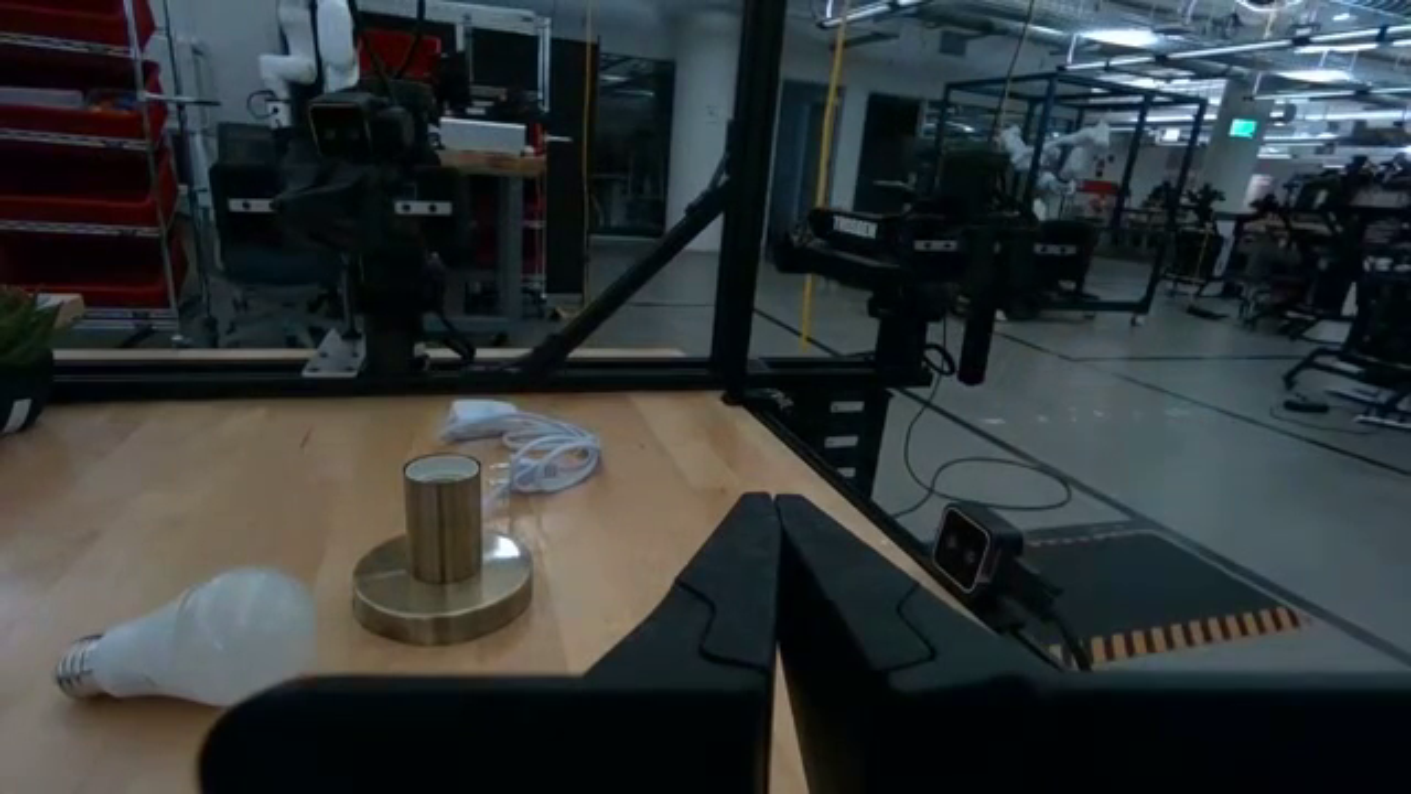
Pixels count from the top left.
In reality, the lightbulb near (223, 642) is 0.046 meters wide.
